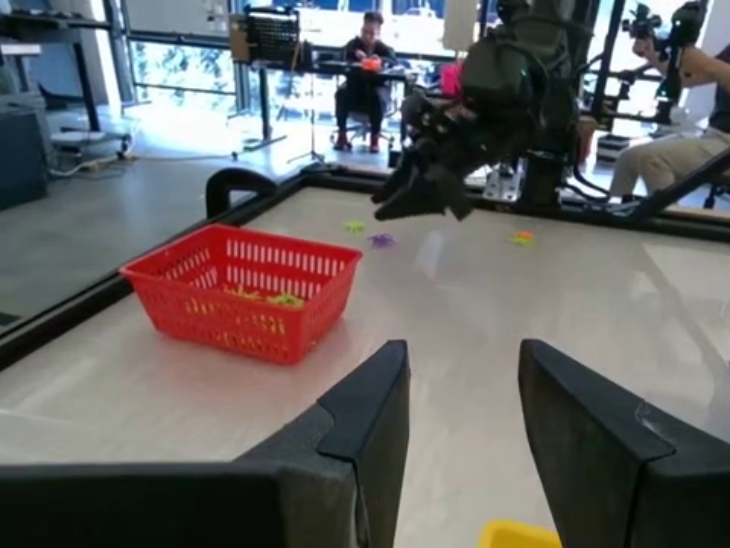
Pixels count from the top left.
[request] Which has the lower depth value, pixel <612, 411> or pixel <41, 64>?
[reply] Pixel <612, 411>
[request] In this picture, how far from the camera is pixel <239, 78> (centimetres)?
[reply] 353.6 centimetres
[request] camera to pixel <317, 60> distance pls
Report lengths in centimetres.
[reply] 331.2 centimetres
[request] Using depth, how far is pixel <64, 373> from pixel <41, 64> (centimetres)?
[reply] 371.9 centimetres
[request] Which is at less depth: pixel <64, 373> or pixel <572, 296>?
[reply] Pixel <64, 373>
